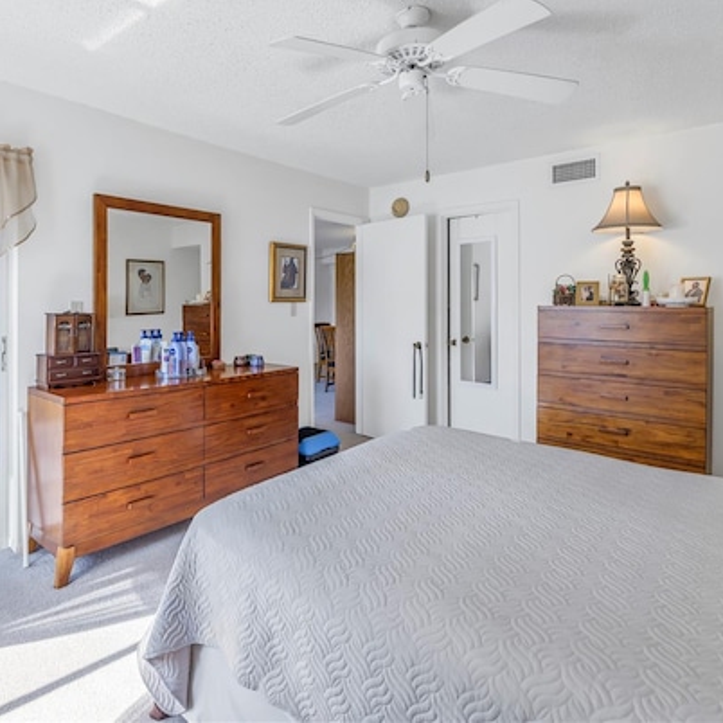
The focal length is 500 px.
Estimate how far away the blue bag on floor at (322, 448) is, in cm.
381.8
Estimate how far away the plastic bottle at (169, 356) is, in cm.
303.7
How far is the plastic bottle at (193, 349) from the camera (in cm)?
312.7
